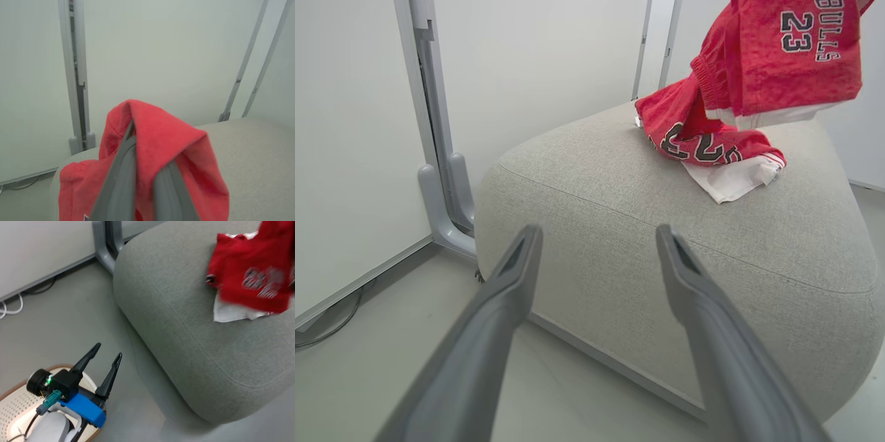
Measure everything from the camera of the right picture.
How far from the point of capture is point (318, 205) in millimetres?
477

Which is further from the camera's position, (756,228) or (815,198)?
(815,198)

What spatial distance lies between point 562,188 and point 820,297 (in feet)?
1.005

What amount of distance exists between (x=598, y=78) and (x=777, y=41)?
3.095 ft

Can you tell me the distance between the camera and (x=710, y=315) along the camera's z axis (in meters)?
0.063

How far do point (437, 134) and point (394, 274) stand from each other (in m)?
0.330

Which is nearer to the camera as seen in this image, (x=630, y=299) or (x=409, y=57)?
(x=630, y=299)

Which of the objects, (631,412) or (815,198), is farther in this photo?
(631,412)

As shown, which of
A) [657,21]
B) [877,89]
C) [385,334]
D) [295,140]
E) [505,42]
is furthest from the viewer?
[657,21]

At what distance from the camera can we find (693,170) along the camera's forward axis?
394 millimetres

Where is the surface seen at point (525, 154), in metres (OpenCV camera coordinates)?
(-0.098, -0.101, 0.456)

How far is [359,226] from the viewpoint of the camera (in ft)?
1.782

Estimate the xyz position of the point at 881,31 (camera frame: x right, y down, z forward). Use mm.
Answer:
(1007, -658, 912)

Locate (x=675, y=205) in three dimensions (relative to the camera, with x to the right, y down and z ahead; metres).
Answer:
(0.100, -0.019, 0.349)

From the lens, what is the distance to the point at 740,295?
29.7 cm

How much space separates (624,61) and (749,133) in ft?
3.243

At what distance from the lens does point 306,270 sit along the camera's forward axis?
1.604ft

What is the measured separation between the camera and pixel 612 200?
367mm

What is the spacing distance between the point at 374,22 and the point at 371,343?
539 millimetres

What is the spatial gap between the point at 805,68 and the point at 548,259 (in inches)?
13.78

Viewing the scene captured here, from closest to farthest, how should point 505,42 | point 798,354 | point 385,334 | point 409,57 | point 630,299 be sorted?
point 798,354
point 630,299
point 409,57
point 385,334
point 505,42

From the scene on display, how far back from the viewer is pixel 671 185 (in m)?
0.372

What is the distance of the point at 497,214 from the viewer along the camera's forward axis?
443mm
